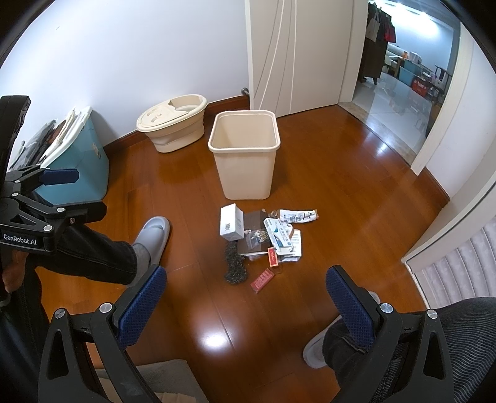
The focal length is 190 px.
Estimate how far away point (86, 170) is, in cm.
62.0
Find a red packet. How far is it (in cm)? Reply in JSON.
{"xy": [263, 280], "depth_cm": 54.6}
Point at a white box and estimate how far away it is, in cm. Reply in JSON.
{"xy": [231, 222], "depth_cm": 56.5}
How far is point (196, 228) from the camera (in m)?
0.660
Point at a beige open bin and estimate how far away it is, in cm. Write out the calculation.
Location: (244, 155)
Opposite edges: (213, 156), (275, 154)
Apparent span = √((275 - 213)² + (156 - 154)²) = 62 px
Physical span ≈ 17.8 cm
Depth = focal length · physical span / apparent span = 190 · 17.8 / 62 = 54.5 cm
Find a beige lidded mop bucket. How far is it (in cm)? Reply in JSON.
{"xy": [174, 122], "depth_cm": 73.5}
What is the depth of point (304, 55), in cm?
75.6
